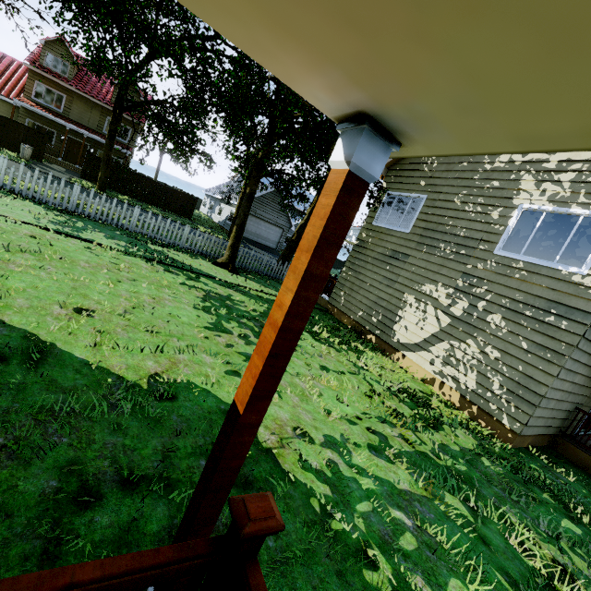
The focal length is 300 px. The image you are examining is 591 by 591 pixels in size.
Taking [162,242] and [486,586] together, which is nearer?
[486,586]

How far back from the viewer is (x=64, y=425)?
2.62 m

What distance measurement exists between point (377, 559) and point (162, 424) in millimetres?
2448

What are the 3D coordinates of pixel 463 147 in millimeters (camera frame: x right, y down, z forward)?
(587, -519, 1035)

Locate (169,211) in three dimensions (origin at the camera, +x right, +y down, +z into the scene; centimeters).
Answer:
(-1130, -749, 2650)

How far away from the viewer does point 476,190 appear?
8.84 meters

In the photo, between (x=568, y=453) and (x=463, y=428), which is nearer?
(x=463, y=428)

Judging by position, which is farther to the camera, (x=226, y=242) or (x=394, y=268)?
(x=226, y=242)

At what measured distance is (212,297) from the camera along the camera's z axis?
8039mm

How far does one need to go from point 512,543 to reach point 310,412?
2905mm

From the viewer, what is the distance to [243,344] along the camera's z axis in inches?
235

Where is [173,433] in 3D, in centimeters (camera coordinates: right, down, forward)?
(-129, 145, 310)

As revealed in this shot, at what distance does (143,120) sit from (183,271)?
25.9 meters

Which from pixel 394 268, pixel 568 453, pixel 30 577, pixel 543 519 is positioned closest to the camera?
pixel 30 577

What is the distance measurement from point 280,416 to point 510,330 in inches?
249

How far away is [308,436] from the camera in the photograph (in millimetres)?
4020

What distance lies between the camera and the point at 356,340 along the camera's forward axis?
10.2m

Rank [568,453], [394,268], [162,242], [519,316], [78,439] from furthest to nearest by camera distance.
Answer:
[162,242] > [394,268] > [568,453] > [519,316] > [78,439]

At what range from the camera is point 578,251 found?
21.6 ft

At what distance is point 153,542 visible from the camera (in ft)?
6.92

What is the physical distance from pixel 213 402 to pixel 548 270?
25.8ft

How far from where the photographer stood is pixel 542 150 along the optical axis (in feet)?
2.84

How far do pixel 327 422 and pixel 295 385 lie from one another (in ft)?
3.05
